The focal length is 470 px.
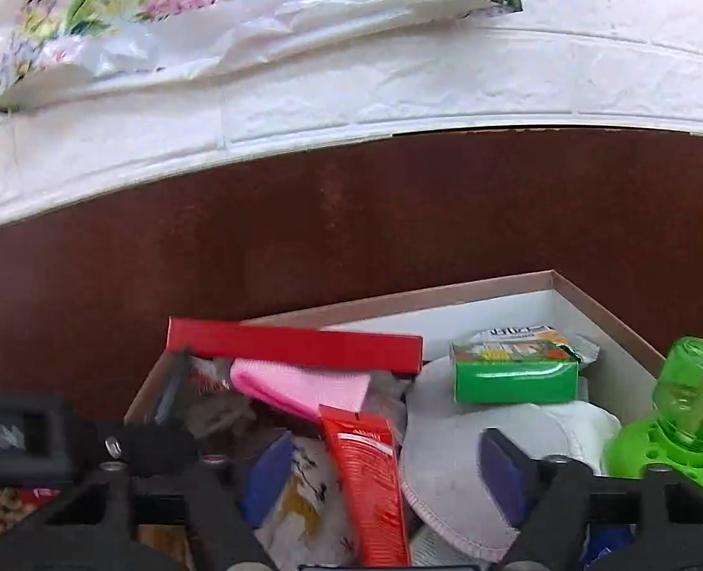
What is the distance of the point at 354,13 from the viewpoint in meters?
0.304

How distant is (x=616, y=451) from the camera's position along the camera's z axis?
0.543 ft

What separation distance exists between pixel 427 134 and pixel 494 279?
0.385ft

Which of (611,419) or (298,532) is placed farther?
(611,419)

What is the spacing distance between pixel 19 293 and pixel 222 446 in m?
0.298

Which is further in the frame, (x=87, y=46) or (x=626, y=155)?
(x=626, y=155)

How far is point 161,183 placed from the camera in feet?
1.075

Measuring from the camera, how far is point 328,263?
346mm

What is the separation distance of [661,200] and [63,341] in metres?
0.533

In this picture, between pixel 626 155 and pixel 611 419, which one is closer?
pixel 611 419

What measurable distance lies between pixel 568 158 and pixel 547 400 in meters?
0.212

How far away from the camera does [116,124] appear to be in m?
0.333

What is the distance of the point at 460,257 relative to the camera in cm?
34.6

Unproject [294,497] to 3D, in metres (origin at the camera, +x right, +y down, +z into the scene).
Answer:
(-0.024, 0.085, 0.175)

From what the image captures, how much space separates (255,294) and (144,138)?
158mm

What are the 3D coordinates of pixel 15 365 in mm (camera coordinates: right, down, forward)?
(-327, 67, 363)

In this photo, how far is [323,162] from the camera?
32.7 cm

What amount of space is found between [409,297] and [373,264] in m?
0.036

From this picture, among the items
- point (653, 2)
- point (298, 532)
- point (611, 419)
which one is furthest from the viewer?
point (653, 2)

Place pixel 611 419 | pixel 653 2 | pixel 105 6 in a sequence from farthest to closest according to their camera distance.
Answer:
pixel 653 2, pixel 105 6, pixel 611 419

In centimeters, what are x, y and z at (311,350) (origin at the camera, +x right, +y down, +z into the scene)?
(-1.9, 3.1, 22.2)

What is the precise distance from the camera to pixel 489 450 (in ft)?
0.372

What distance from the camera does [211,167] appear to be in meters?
0.327
